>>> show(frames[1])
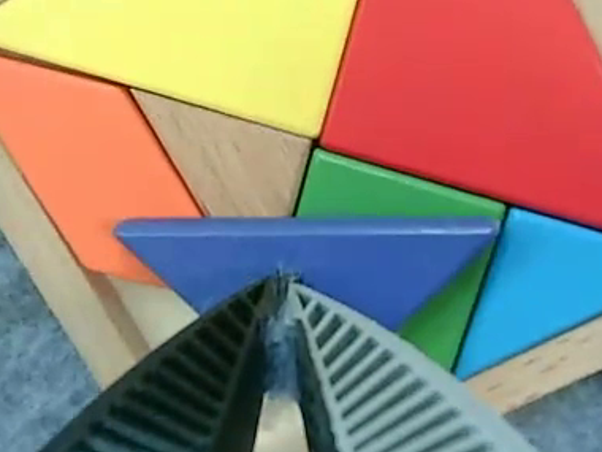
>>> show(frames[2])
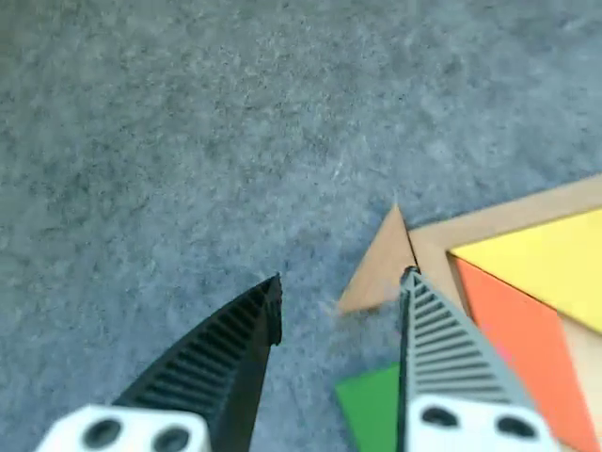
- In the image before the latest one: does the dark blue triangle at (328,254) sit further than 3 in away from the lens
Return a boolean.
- True
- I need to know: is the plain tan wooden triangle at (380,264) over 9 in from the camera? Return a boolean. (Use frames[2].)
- False
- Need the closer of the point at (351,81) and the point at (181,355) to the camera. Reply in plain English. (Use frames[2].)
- Pretty sure it's the point at (181,355).
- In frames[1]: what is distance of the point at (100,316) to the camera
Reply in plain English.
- Maybe 5.5 in.
